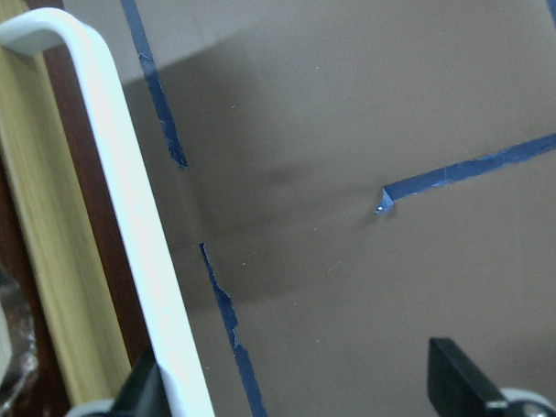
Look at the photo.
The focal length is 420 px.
Prompt: How far the fingers are from the white handle?
[A] 15.4 centimeters [B] 30.4 centimeters
Response: [A]

